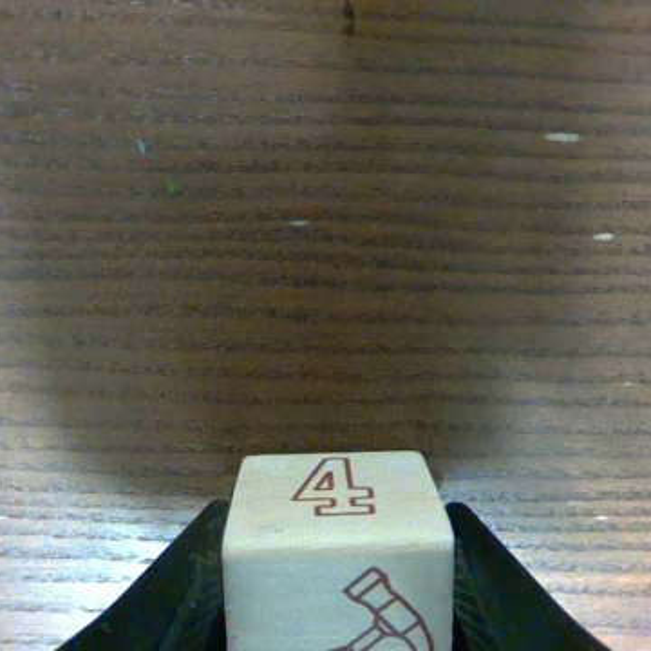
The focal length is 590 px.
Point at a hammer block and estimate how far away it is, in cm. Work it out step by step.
Location: (339, 534)
Endpoints: (223, 551), (452, 551)
Size in the image = 452 − 223 = 229 px
Actual size ≈ 2.9 cm
Depth = focal length × actual size ÷ size in the image = 590 × 2.9 ÷ 229 = 7.5 cm
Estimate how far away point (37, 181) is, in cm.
9.2
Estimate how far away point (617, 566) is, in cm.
11.3
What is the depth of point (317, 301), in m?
0.10
